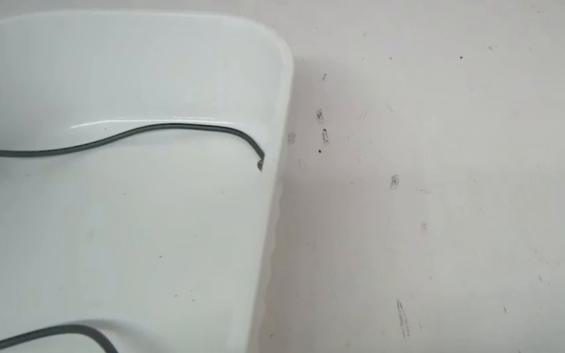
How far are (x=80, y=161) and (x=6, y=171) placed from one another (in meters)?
0.038

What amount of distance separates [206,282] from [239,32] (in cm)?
13.3

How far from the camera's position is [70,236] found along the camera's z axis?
0.857ft

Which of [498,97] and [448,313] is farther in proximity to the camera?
[498,97]

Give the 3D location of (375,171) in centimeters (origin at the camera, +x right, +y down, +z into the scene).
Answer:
(6.0, -0.3, 27.2)

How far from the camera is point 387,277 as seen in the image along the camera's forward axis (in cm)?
21.9

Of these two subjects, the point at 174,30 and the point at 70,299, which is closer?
the point at 70,299

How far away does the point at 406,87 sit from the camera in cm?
32.6

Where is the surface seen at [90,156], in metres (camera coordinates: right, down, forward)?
(-0.111, -0.012, 0.296)

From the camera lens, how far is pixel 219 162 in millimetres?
282

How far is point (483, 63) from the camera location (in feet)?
1.091

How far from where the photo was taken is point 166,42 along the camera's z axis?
27.8 centimetres

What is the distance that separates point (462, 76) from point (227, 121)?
0.596 ft

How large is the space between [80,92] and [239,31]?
106mm

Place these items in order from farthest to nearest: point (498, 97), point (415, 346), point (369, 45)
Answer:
point (369, 45)
point (498, 97)
point (415, 346)

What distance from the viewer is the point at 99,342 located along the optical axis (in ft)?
0.717

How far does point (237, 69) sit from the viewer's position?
0.277 m

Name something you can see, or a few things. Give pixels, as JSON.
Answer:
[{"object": "single black cable", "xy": [33, 151]}]
